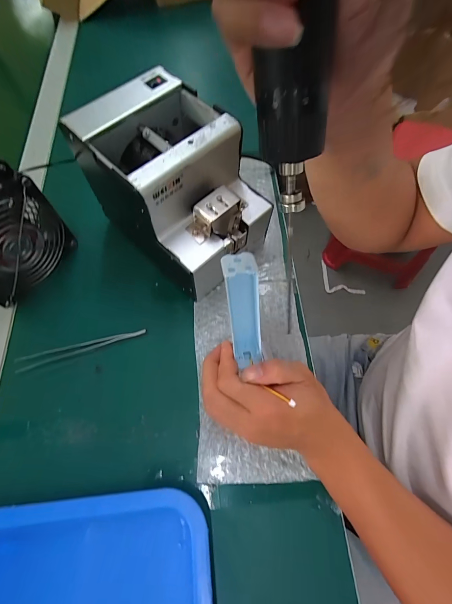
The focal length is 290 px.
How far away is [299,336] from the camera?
13.43 inches

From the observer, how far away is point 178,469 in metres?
0.29

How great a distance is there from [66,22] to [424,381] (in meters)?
0.91

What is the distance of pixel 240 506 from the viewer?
0.918 ft

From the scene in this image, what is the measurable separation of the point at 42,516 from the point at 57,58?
0.87m

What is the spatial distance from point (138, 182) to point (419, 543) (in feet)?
1.29

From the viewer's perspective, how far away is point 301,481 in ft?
0.94

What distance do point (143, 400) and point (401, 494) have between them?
0.27 meters

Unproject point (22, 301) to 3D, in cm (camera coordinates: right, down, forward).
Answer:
(-24.9, 0.0, 36.1)

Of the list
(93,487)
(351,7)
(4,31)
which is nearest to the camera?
(351,7)

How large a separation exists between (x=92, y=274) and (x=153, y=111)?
219 millimetres

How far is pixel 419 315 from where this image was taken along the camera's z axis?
29.8 cm

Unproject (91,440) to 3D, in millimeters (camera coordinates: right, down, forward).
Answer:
(-135, 140, 297)

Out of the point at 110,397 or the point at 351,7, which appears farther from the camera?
the point at 110,397

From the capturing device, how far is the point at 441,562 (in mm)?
245

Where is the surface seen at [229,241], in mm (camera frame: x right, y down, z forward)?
(4, -65, 315)

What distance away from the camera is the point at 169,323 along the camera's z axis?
1.158 ft

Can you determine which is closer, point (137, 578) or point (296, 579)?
point (296, 579)

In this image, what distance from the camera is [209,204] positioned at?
291 millimetres

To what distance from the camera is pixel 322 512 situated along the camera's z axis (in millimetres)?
279

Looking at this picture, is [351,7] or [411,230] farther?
[411,230]

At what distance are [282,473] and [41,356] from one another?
11.16 inches

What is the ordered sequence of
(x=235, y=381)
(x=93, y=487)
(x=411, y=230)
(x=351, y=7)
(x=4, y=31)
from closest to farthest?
(x=351, y=7) → (x=235, y=381) → (x=93, y=487) → (x=411, y=230) → (x=4, y=31)
